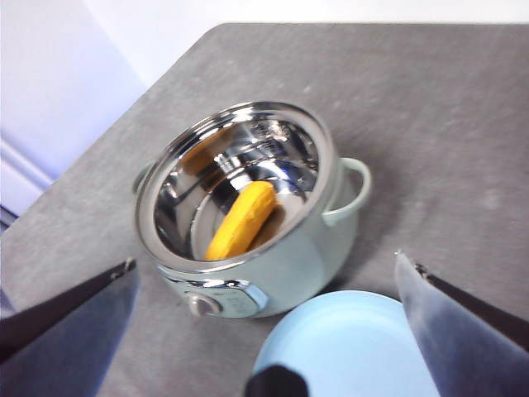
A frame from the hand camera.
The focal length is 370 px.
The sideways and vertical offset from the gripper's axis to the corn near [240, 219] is 3.4 centimeters left and 10.8 centimeters down.
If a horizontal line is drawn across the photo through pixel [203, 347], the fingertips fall above it.
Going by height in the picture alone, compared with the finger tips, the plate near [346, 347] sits lower.
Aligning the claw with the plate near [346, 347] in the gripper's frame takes 7.8 centimeters right and 21.0 centimeters down.
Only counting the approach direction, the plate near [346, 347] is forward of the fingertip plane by 18.6 centimeters.
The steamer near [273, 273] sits 22.8 centimeters from the gripper's fingertips.
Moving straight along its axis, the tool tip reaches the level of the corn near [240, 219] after 27.7 centimeters.
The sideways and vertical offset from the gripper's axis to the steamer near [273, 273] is 0.3 centimeters right and 12.5 centimeters down.
